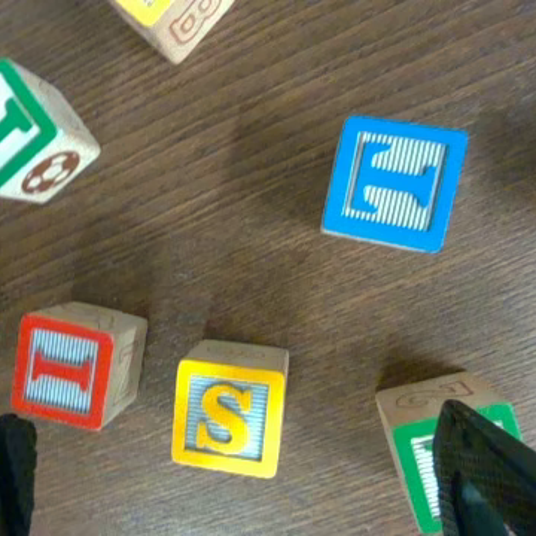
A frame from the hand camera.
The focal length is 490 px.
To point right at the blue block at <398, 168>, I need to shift 5cm to the right and 4cm up.
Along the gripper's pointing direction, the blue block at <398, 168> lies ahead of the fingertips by 5cm.
